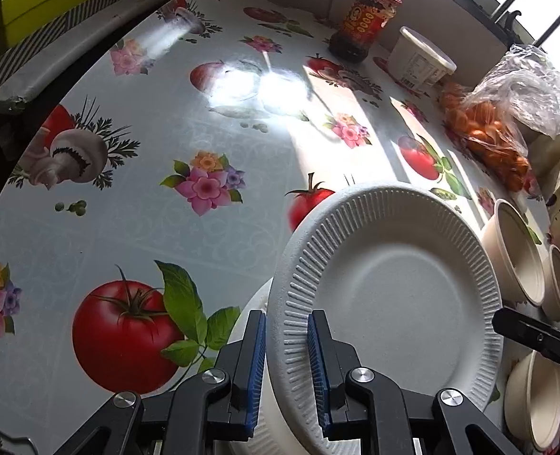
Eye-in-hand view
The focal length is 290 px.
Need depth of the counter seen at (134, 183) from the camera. 19 cm.
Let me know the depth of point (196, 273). 17 cm.
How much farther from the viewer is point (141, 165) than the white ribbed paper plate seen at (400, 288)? 4 cm.
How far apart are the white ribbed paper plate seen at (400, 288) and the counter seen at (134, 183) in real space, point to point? 19 cm.
